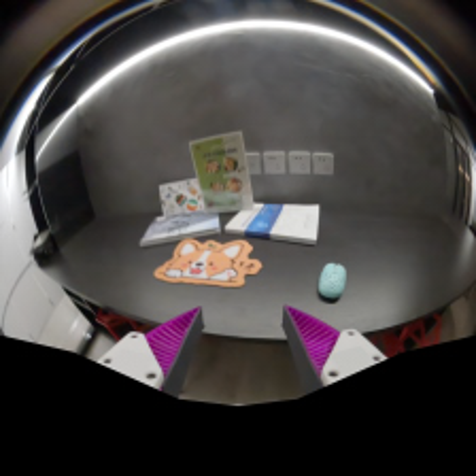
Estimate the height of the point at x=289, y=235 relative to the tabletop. 0.9 inches
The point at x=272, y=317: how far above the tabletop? 0.0 inches
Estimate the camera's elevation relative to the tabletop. 12.2 inches
